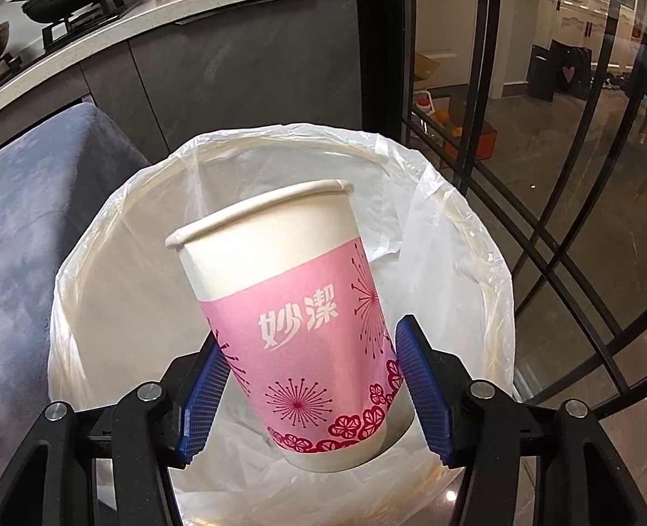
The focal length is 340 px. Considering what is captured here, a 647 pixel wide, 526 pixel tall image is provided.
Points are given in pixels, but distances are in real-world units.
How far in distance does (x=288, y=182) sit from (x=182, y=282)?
0.382 feet

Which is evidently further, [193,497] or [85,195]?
[85,195]

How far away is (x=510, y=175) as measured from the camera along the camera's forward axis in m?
0.498

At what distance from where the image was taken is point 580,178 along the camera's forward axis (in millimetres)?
352

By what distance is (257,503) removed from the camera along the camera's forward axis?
0.395ft

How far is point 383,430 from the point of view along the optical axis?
0.091 meters

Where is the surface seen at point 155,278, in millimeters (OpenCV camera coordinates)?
(-123, 13, 230)

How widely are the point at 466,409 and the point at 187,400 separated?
67mm

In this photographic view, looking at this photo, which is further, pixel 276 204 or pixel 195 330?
pixel 195 330

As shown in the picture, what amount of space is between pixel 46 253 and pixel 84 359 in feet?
0.328

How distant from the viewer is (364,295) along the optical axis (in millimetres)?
94

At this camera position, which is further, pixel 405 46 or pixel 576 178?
pixel 405 46

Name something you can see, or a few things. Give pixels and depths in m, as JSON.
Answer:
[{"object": "pink paper cup", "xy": [292, 316], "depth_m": 0.082}, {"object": "lined bin", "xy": [479, 256], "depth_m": 0.172}]

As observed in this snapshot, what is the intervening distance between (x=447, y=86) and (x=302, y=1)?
35.6 cm

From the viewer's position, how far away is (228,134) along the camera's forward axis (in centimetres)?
21.7

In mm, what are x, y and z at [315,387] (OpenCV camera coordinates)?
(-2, 33, 85)

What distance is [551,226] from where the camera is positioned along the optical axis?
440mm

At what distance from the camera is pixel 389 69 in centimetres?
69.1
